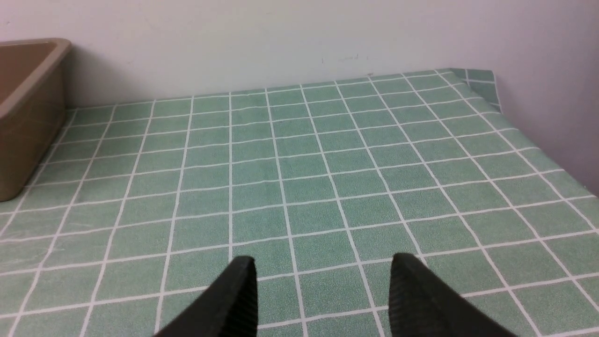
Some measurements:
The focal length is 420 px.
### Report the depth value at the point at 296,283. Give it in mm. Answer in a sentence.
The depth of the point at 296,283 is 305 mm.

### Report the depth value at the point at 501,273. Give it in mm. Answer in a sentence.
The depth of the point at 501,273 is 310 mm.

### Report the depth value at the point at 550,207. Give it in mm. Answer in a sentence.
The depth of the point at 550,207 is 366 mm.

